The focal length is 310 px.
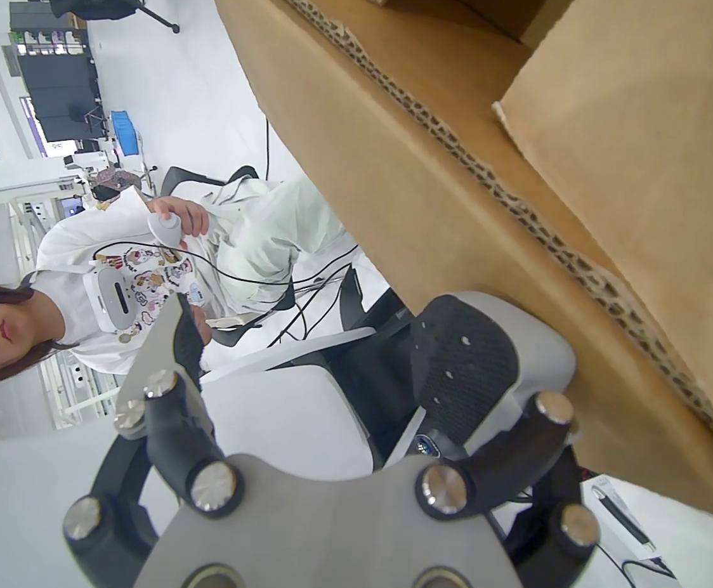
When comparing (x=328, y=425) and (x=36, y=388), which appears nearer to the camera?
(x=328, y=425)

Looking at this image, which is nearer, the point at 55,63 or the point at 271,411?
the point at 271,411

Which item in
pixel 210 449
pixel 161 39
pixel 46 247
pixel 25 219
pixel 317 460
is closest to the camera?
pixel 210 449

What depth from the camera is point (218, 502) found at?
0.053m

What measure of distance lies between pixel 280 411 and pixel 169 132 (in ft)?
10.835

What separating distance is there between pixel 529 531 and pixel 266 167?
6.038 ft

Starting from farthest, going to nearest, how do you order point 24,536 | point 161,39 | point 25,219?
point 25,219, point 161,39, point 24,536

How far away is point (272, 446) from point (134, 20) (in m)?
3.898

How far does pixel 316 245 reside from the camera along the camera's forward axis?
628mm

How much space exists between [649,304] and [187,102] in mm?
2903

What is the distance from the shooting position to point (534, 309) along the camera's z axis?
0.092 metres

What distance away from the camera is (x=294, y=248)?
63.6 centimetres

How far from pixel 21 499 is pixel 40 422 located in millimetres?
5641

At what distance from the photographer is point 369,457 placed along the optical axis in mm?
311

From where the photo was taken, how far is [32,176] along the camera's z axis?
3764 millimetres

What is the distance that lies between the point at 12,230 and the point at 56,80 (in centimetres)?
230.3

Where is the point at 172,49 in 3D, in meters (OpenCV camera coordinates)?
(-1.401, -1.849, 2.034)

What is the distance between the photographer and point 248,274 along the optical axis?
2.237 feet

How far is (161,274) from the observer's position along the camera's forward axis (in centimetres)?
71.4

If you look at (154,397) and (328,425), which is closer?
(154,397)

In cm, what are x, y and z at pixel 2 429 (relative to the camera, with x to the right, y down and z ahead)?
(-464.0, 180.8, 340.2)

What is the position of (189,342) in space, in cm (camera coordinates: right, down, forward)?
(-5.7, 1.6, 9.8)

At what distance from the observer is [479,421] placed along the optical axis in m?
0.086
